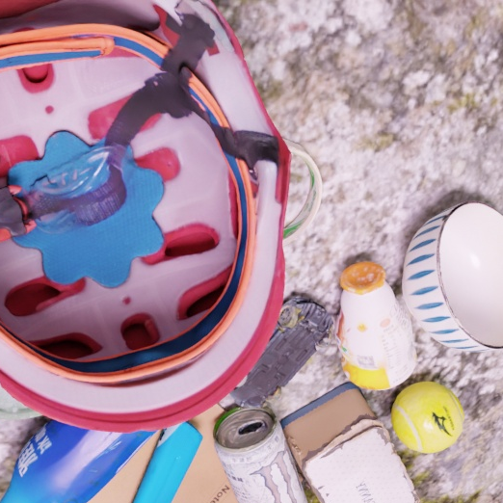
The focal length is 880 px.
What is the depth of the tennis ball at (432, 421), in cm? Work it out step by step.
Opposite edges: (390, 415), (464, 415)
Physical size ≈ 6.7 cm
Size in the image = 464 − 390 = 74 px
Distance from the camera = focal length × physical size / size in the image = 880 × 6.7 / 74 = 79.7 cm
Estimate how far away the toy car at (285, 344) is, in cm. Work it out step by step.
Opposite edges: (312, 299), (247, 407)
Physical size ≈ 10.2 cm
Size in the image = √((312 − 247)² + (407 − 299)²) = 126 px
Distance from the camera = focal length × physical size / size in the image = 880 × 10.2 / 126 = 71.2 cm
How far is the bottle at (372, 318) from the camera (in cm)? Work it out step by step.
Opposite edges: (361, 261), (385, 389)
Physical size ≈ 10.5 cm
Size in the image = √((385 − 361)² + (389 − 261)²) = 130 px
Distance from the camera = focal length × physical size / size in the image = 880 × 10.5 / 130 = 71.1 cm
